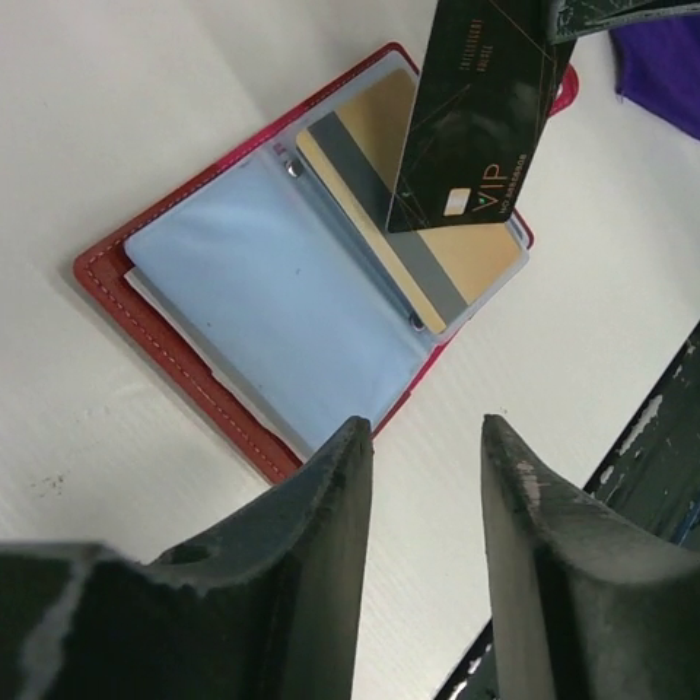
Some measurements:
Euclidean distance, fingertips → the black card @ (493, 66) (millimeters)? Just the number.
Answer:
118
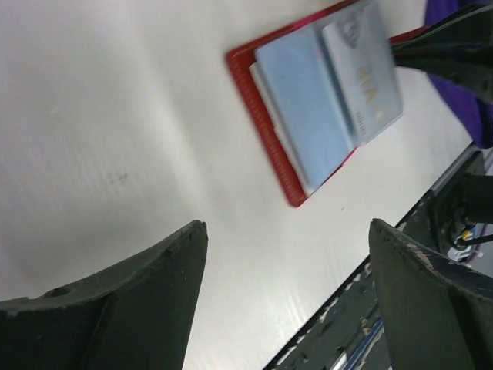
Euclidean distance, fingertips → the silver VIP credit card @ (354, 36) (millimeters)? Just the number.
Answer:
158
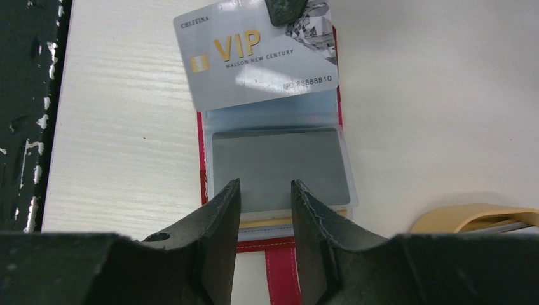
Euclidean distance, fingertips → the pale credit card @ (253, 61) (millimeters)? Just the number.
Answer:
65
